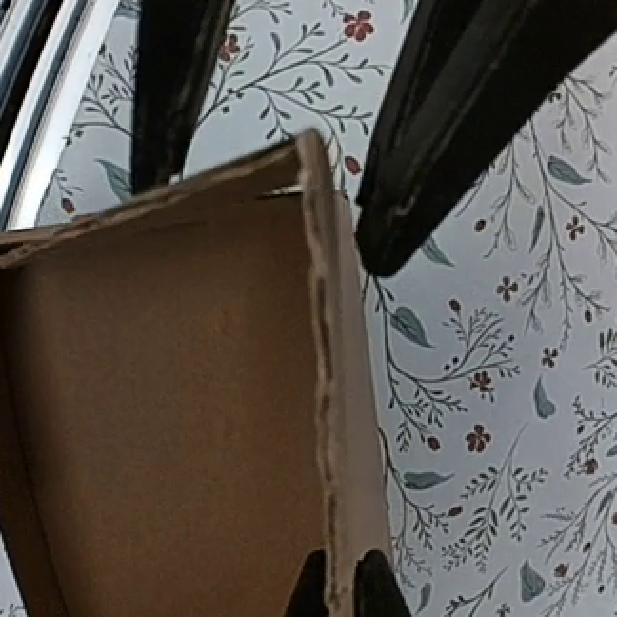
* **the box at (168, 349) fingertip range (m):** 0.248
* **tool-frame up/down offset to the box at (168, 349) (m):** 0.099 down
